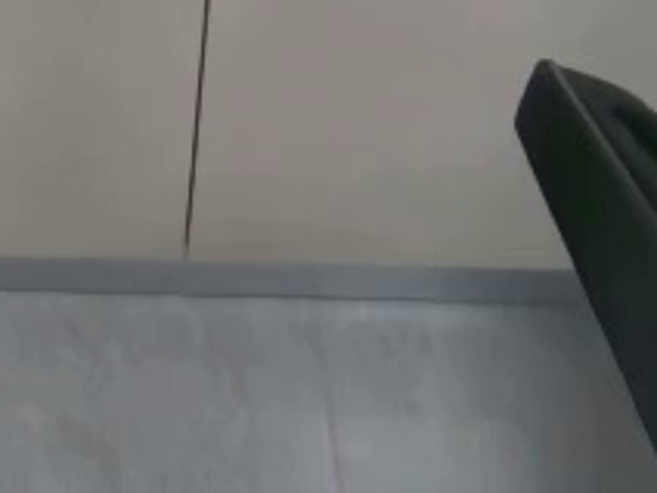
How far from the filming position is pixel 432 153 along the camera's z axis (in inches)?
31.10

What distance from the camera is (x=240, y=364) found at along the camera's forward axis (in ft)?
3.070

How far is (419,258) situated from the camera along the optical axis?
890mm

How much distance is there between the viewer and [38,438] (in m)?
0.845

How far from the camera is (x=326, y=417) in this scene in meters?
0.915

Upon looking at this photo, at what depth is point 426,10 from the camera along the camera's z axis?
677 millimetres

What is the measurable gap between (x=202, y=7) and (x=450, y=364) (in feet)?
1.501

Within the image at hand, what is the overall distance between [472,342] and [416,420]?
106 millimetres

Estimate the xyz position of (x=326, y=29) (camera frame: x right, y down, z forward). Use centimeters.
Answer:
(-0.2, -14.4, 67.8)

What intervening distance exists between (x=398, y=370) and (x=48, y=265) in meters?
0.332

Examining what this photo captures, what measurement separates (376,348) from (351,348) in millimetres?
22

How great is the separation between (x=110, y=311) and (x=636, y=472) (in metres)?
0.468

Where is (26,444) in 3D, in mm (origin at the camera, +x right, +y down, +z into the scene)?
(-255, 171, 841)

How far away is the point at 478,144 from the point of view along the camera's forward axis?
0.787 metres

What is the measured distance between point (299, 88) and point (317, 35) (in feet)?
0.160

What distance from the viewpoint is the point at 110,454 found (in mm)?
851

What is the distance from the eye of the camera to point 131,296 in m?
0.963

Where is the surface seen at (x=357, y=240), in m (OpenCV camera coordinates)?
(0.020, -0.006, 0.862)
